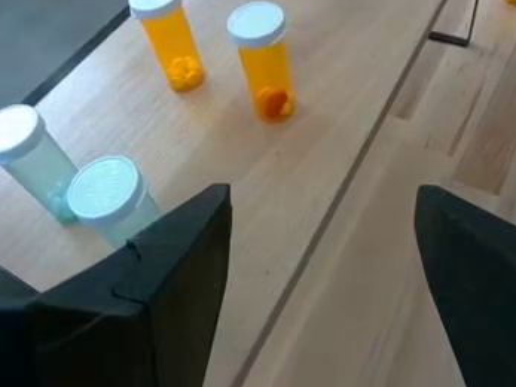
Between the yellow medicine bottle at (x=258, y=21) and the translucent orange bottle at (x=155, y=2), which has the smaller pixel column number, counting from the image's left edge: the translucent orange bottle at (x=155, y=2) or the yellow medicine bottle at (x=258, y=21)?

the translucent orange bottle

For an arm entering from the left edge of the camera's view, which of the translucent orange bottle at (x=155, y=2) or the yellow medicine bottle at (x=258, y=21) is first in line?

the translucent orange bottle

